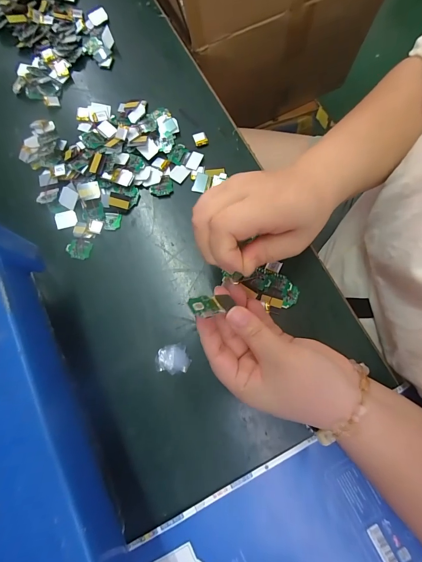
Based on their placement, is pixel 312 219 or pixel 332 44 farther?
pixel 332 44

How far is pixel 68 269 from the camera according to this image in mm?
307

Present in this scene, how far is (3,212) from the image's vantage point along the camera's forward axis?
0.314m

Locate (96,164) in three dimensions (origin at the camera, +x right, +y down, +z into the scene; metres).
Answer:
(-0.123, -0.125, 0.314)

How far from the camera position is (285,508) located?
0.840 ft

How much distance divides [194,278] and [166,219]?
0.074 metres

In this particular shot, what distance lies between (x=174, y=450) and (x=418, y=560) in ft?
0.731

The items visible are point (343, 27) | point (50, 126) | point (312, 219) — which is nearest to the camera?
point (312, 219)

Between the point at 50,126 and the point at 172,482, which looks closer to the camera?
the point at 172,482

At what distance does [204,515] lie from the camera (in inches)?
9.87

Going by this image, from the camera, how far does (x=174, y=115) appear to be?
1.121 ft

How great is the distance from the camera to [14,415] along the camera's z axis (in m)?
0.210

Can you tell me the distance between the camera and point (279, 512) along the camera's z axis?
255 mm

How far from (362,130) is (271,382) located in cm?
23.6

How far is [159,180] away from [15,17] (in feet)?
0.939

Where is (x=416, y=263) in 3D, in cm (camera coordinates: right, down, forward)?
(14.8, -1.2, 21.1)

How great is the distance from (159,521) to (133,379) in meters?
0.121

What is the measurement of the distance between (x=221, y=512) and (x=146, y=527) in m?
0.067

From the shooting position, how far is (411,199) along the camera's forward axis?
0.228 metres

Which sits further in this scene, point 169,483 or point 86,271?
point 86,271

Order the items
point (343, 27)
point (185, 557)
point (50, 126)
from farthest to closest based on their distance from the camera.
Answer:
point (343, 27), point (50, 126), point (185, 557)

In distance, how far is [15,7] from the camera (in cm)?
36.6

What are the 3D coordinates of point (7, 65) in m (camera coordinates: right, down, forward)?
(-0.256, -0.271, 0.368)
